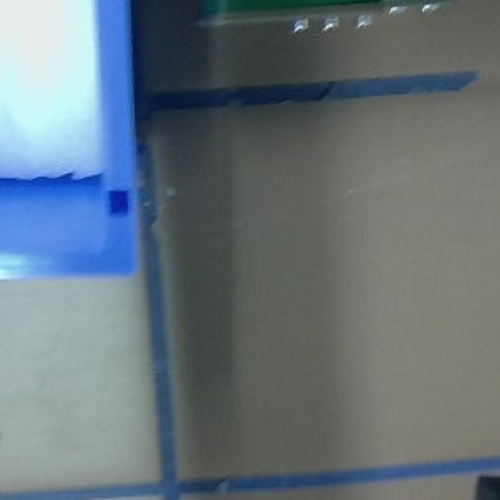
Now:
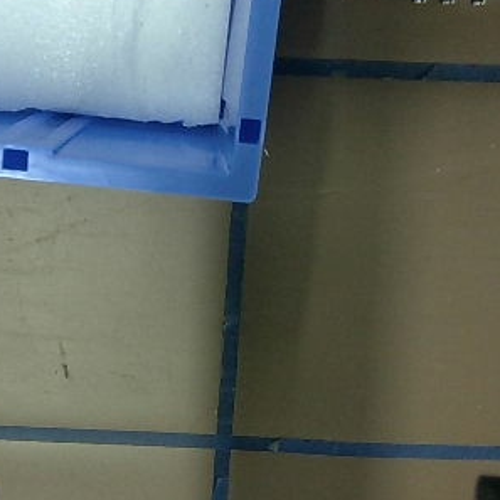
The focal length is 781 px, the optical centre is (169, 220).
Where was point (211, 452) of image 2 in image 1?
[159, 499]
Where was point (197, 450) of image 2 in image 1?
[145, 499]
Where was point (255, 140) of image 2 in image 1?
[125, 212]
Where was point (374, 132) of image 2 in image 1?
[281, 157]
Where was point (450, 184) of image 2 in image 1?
[367, 202]
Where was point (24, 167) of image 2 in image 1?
out of view
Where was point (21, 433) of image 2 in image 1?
out of view
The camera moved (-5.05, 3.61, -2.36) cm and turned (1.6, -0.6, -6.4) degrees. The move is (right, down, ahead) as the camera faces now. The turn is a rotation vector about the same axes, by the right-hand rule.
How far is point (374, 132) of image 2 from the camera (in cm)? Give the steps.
In image 1: (281, 157)
Lens distortion: small
Corrected for the turn = (281, 157) rotated by (-1.6, 0.6, 6.4) degrees = (294, 192)
Shift in x = 294 - 374 = -80 px
Pixels from centre = 294 - 169 = 125 px
Depth = (focal length * move right - pixels from centre * move ahead) / shift = (781 * (-5.05) - 125 * (-2.36)) / (-80) = (-3944.05 - (-295)) / (-80) = -3649.05 / (-80) = 45.6 cm
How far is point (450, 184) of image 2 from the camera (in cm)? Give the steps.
In image 1: (367, 202)
Lens distortion: small
Corrected for the turn = (367, 202) rotated by (-1.6, 0.6, 6.4) degrees = (375, 246)
Shift in x = 375 - 450 = -75 px
Pixels from centre = 375 - 169 = 206 px
Depth = (focal length * move right - pixels from centre * move ahead) / shift = (781 * (-5.05) - 206 * (-2.36)) / (-75) = (-3944.05 - (-486.16)) / (-75) = -3457.89 / (-75) = 46.1 cm
